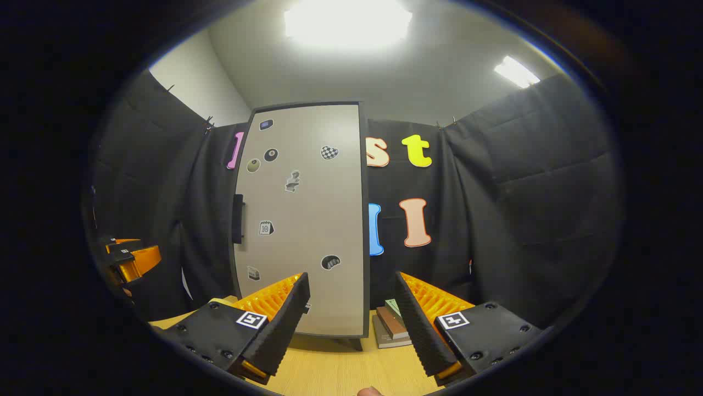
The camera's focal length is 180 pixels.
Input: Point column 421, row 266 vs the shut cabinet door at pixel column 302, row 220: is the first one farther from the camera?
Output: Yes.
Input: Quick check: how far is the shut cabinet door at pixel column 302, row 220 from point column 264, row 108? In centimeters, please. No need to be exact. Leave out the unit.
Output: 47
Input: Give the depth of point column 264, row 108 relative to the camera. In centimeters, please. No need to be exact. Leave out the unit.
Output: 48
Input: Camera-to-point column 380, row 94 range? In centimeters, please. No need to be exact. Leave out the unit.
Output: 194
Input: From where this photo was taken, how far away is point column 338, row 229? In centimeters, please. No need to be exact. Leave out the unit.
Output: 41
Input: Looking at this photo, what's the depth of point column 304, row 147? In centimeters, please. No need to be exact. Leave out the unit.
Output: 45
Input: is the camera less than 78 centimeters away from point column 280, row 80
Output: No.
